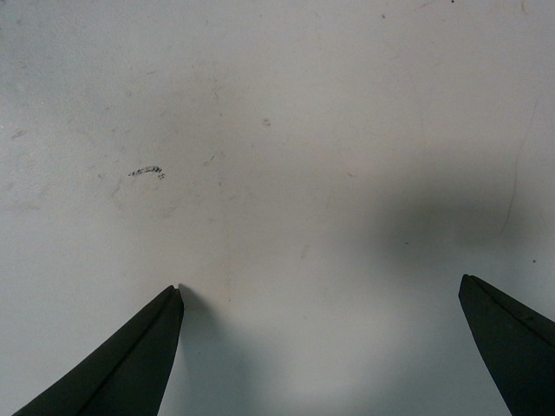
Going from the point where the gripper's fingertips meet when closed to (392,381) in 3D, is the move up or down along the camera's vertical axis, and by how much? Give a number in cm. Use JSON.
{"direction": "down", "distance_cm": 3.5}

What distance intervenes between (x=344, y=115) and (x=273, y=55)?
27 mm

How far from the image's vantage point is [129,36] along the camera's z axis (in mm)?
94

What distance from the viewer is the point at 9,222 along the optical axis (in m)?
0.10

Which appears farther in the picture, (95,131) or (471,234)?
(471,234)

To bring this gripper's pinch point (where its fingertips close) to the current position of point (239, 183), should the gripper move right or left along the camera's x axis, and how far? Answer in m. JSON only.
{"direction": "left", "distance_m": 0.019}

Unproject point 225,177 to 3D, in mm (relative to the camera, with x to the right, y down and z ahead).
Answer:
(-15, -10, 102)

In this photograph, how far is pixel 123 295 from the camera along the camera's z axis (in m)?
0.10

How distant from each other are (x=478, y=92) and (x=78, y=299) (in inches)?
5.49

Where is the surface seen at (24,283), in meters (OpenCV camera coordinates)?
(-0.072, 0.020, 0.097)

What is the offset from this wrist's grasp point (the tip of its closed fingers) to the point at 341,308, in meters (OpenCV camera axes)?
(0.013, 0.009, 0.011)

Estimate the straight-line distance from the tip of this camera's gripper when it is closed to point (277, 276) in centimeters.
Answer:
1.1

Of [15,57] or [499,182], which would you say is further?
[499,182]

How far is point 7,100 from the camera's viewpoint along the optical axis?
9.2cm

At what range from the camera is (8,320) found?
0.318 ft

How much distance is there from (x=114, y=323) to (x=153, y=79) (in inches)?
2.82

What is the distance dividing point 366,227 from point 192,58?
0.07m

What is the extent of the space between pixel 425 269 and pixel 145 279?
89mm

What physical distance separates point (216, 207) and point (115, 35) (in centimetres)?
5.5

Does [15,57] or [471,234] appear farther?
[471,234]

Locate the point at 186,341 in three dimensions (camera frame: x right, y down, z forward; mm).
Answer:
(-28, 39, 104)

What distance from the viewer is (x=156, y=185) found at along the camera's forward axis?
0.10 meters

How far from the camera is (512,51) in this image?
0.369ft

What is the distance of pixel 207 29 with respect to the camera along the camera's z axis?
0.10 metres

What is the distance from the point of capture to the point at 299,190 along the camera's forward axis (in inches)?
4.14
